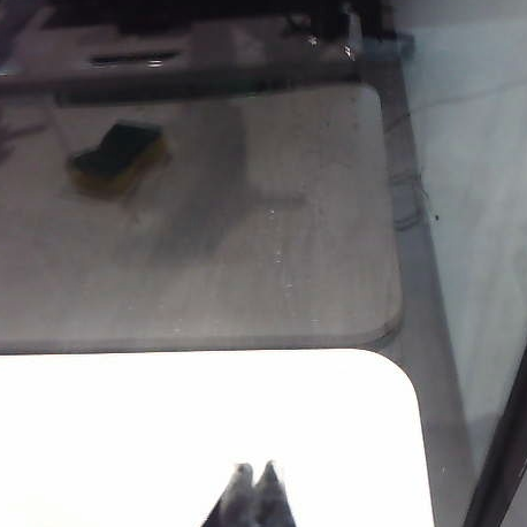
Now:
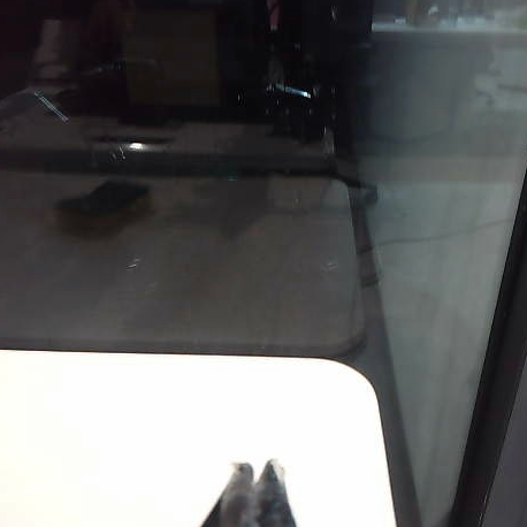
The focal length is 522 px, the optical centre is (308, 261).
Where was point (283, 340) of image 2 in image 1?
[316, 328]
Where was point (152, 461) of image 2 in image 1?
[196, 492]
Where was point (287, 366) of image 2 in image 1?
[321, 363]
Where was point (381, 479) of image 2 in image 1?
[421, 506]
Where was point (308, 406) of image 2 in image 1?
[346, 415]
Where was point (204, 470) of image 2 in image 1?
hidden
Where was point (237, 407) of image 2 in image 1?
[274, 421]
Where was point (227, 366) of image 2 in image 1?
[260, 367]
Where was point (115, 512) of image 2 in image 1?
out of view
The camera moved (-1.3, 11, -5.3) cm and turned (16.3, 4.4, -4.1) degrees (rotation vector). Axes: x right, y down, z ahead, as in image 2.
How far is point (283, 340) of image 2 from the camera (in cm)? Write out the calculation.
Match in image 1: (316, 328)
Lens distortion: small
Without the rotation = (316, 328) rotated by (-16.3, -4.4, 4.1) degrees = (264, 488)
Shift in y = 488 − 340 = 148 px
Pixels from centre = 488 − 261 = 227 px
Depth = (focal length × move down − pixels from centre × move ahead) / shift = (522 × 11 − 227 × (-5.3)) / 148 = (5742 − (-1203.1)) / 148 = 6945.1 / 148 = 46.9 cm
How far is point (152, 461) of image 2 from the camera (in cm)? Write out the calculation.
Match in image 1: (196, 492)
Lens distortion: small
Without the rotation = (196, 492) rotated by (-16.3, -4.4, 4.1) degrees = (100, 697)
Shift in y = 697 − 461 = 236 px
Pixels from centre = 697 − 261 = 436 px
Depth = (focal length × move down − pixels from centre × move ahead) / shift = (522 × 11 − 436 × (-5.3)) / 236 = (5742 − (-2310.8)) / 236 = 8052.8 / 236 = 34.1 cm
